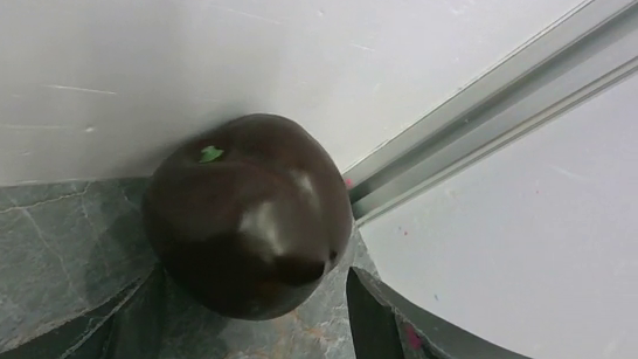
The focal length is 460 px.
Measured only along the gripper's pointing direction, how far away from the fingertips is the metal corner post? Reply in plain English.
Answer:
Looking down the gripper's axis, the fingertips are behind the metal corner post by 9.8 centimetres.
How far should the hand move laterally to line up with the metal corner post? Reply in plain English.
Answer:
The off-center distance of the metal corner post from the gripper centerline is 11.3 centimetres to the right.
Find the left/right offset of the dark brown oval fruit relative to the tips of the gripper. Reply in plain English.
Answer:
With respect to the gripper tips, the lateral displacement of the dark brown oval fruit is 0.2 centimetres to the left.
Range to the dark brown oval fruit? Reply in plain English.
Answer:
From the lens, the dark brown oval fruit is about 12.5 centimetres away.
